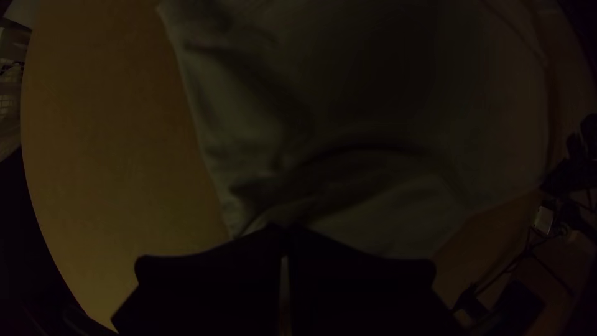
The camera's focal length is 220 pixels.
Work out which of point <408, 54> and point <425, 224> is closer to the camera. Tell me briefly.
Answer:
That would be point <408, 54>.
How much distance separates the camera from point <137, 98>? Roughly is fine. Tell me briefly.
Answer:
The depth is 12 cm.
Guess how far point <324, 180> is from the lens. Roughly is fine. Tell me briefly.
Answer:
It's 12 cm away.
